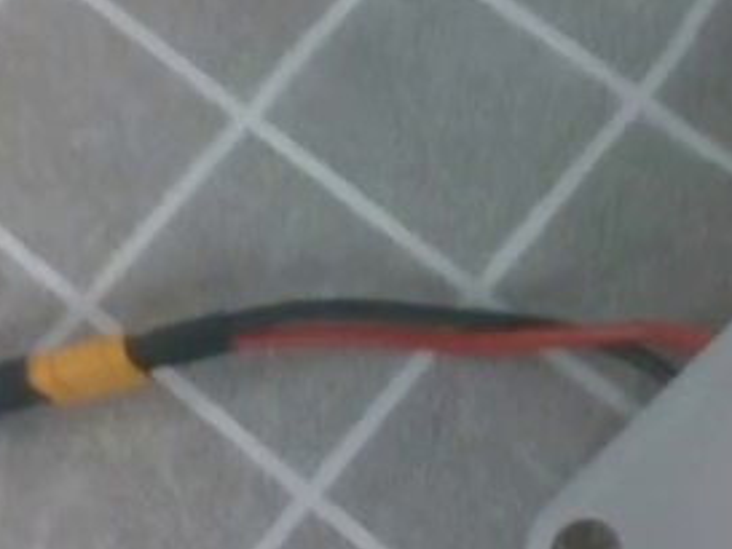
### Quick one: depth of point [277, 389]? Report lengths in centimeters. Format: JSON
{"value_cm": 25}

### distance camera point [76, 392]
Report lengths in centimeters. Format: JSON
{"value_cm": 25}

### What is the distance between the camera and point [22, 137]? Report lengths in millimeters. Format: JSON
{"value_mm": 273}

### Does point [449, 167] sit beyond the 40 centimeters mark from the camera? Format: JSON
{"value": false}

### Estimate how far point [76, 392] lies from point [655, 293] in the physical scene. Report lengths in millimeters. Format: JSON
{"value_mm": 89}

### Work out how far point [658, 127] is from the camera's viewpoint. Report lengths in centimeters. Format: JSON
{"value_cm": 25}

